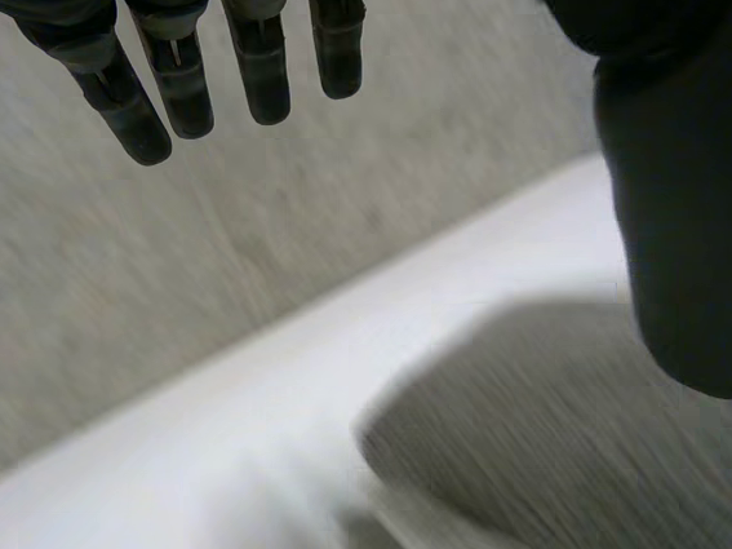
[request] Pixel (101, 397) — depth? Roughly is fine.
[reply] About 0.58m
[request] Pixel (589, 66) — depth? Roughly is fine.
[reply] About 0.93m
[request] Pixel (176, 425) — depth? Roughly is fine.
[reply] About 0.47m
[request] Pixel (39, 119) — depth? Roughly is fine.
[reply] About 0.54m
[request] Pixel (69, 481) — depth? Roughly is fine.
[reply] About 0.44m
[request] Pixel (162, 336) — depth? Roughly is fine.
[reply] About 0.61m
